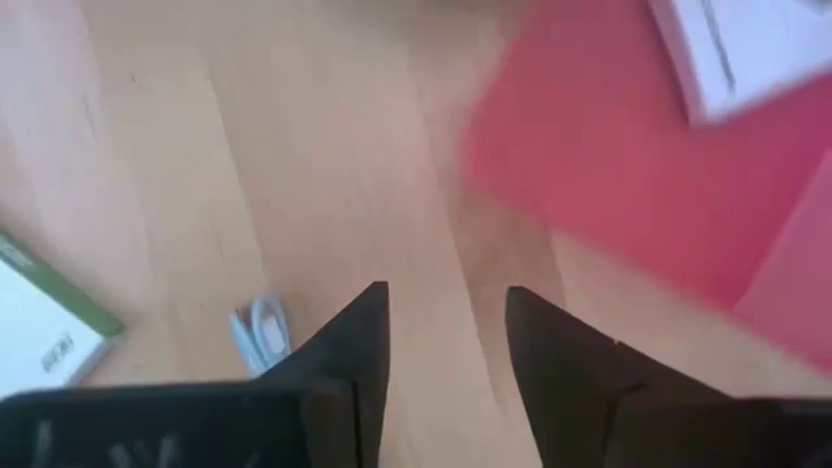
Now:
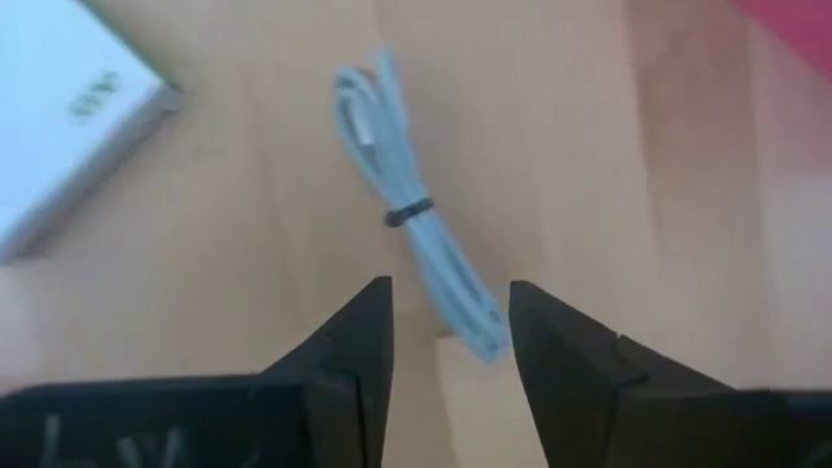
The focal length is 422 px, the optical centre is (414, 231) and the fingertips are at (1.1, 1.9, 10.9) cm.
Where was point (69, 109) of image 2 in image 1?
[41, 362]
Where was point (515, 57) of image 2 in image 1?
[372, 272]
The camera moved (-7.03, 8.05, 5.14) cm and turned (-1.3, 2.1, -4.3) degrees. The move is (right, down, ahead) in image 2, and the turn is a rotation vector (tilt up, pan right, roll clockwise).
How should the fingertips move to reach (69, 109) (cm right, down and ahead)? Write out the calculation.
In image 1: (41, 362)
Lens distortion: small
With the camera's turn undone = (41, 362) rotated by (1.3, -2.1, 4.3) degrees = (6, 326)
Disparity in y = 326 - 109 = 217 px
Pixels from centre = 326 - 231 = 95 px
Depth = (focal length * move down - pixels from centre * move ahead) / disparity = (422 * 8.05 - 95 * 5.14) / 217 = (3397.1 - 488.3) / 217 = 2908.8 / 217 = 13.4 cm
Right of the camera = (x - centre x) * depth / focal length = (69 - 414) * 13.4 / 422 = -11.0 cm
Down from the camera = (y - centre y) * depth / focal length = (109 - 231) * 13.4 / 422 = -3.9 cm
Offset = (right, down, depth) - fingertips = (-11.0, -3.9, 13.4) - (1.1, 1.9, 10.9) = (-12.1, -5.8, 2.5) cm
Is that point where the fingertips would close? no
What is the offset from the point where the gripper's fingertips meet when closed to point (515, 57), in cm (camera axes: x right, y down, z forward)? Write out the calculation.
In image 1: (372, 272)
Lens distortion: small
With the camera's turn undone = (372, 272) rotated by (1.3, -2.1, 4.3) degrees = (354, 259)
Disparity in y = 259 - 57 = 202 px
Pixels from centre = 259 - 231 = 28 px
Depth = (focal length * move down - pixels from centre * move ahead) / disparity = (422 * 8.05 - 28 * 5.14) / 202 = (3397.1 - 143.92) / 202 = 3253.18 / 202 = 16.1 cm
Right of the camera = (x - centre x) * depth / focal length = (515 - 414) * 16.1 / 422 = 3.9 cm
Down from the camera = (y - centre y) * depth / focal length = (57 - 231) * 16.1 / 422 = -6.6 cm
Offset = (right, down, depth) - fingertips = (3.9, -6.6, 16.1) - (1.1, 1.9, 10.9) = (2.8, -8.5, 5.2) cm
Is that point where the fingertips would close? no
